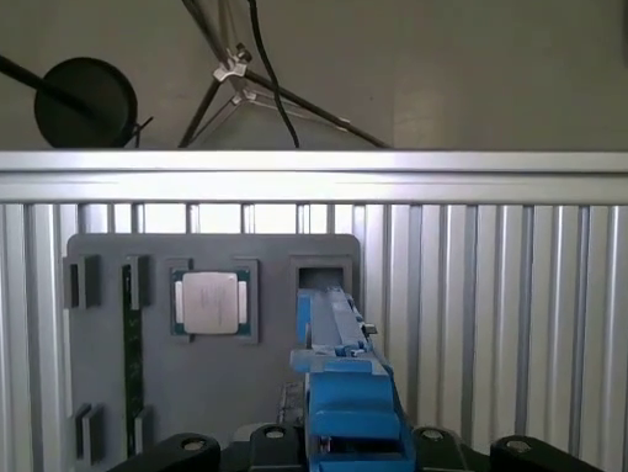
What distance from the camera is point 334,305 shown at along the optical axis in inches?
7.26

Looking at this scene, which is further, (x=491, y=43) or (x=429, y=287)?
(x=491, y=43)

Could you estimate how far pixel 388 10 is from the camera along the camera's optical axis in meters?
1.149

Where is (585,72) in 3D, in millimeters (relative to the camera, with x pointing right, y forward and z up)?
(646, 1170, 390)

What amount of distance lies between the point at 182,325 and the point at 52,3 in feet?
3.736

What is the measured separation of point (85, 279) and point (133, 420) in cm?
10.2

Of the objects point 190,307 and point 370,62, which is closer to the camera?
point 190,307

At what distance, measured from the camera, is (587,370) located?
352mm

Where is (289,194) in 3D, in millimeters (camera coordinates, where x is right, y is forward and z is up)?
(-17, 342, 30)

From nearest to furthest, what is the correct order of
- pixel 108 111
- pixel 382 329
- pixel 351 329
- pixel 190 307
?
pixel 351 329 → pixel 190 307 → pixel 382 329 → pixel 108 111

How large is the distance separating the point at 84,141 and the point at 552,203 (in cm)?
105.0

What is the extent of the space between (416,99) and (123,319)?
99.9 centimetres

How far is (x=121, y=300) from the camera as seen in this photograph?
30.9 cm

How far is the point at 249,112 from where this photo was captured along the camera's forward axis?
111.1 cm

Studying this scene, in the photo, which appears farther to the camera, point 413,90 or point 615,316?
point 413,90

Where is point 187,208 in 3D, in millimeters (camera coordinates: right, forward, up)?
(-90, 342, 19)

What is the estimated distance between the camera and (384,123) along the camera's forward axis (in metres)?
1.158

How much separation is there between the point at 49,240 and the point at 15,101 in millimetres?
1021

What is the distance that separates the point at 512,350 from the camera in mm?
350

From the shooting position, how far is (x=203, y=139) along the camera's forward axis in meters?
1.111

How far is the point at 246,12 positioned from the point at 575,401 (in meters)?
1.070

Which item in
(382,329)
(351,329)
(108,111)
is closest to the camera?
(351,329)

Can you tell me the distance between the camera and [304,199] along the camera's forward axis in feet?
1.124
